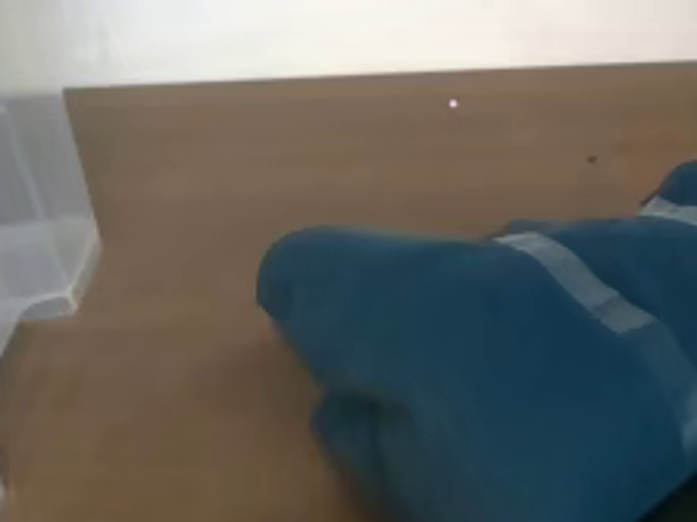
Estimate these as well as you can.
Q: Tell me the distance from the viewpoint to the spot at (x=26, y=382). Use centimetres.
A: approximately 42.7 centimeters
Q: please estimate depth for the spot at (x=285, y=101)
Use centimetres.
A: approximately 62.4 centimeters
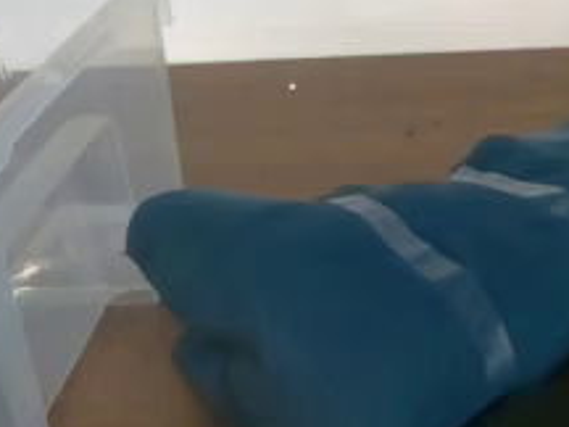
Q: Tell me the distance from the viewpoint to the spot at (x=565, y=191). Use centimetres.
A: approximately 30.0 centimeters
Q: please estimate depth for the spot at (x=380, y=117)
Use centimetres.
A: approximately 53.2 centimeters
